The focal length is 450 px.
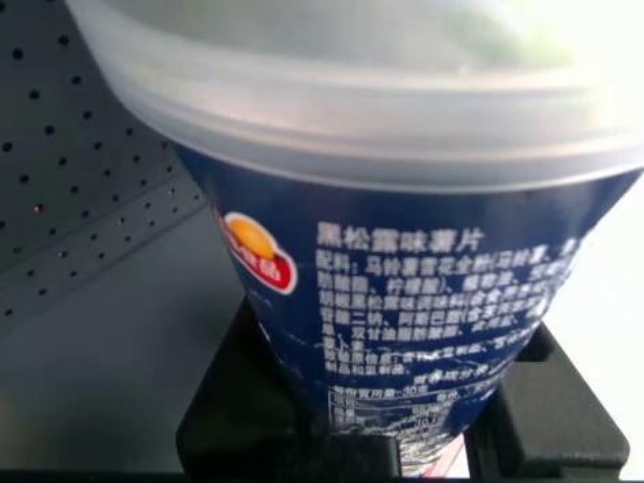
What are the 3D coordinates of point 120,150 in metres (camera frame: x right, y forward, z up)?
(-0.141, 0.318, 0.064)

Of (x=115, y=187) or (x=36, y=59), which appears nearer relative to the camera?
(x=36, y=59)

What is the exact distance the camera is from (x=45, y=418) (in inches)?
11.69

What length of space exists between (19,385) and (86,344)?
0.047 metres

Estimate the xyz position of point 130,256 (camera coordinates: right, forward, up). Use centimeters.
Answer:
(-16.2, 38.4, -1.3)

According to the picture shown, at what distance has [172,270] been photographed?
38.2 cm

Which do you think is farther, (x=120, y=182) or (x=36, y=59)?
(x=120, y=182)

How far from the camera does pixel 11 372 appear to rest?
311mm

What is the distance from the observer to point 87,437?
0.965 feet

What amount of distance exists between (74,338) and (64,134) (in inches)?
5.91

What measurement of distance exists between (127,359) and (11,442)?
0.267 ft

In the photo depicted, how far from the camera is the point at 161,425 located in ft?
1.001

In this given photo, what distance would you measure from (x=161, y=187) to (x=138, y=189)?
22 millimetres

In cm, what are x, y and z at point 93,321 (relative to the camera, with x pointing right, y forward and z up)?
(-17.3, 34.3, -6.1)

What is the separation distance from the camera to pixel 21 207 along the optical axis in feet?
0.933

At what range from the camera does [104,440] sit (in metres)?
0.295

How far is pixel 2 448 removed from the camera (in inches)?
11.08

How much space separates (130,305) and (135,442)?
0.106 m

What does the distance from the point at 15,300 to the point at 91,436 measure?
0.111 metres

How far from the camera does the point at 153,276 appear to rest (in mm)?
376
